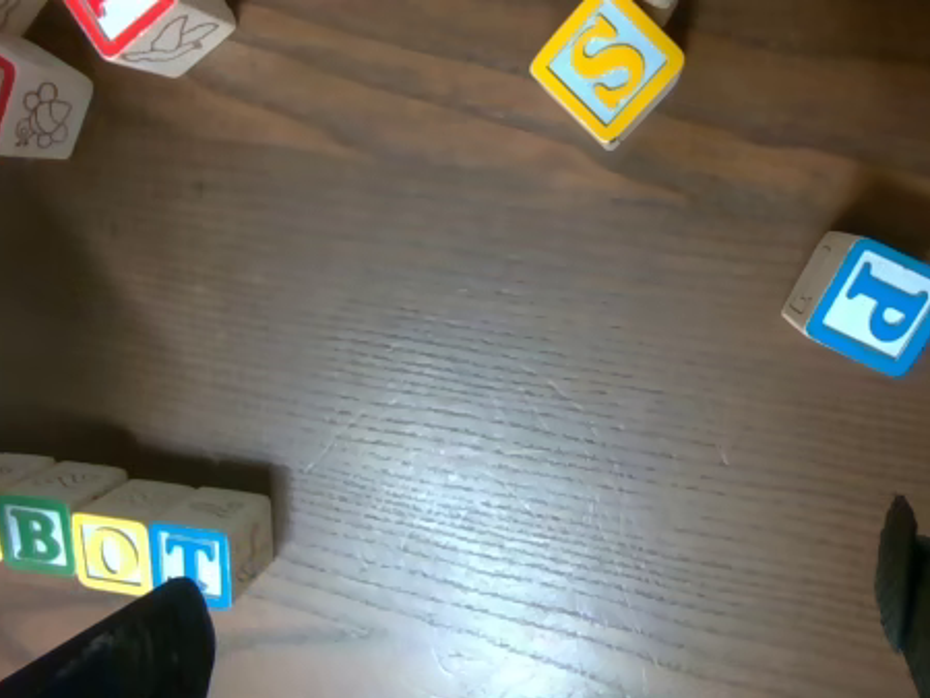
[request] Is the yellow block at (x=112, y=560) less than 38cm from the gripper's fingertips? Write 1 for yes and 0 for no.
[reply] 1
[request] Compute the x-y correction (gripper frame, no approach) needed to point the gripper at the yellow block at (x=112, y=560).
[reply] 14.7cm left, then 8.8cm down
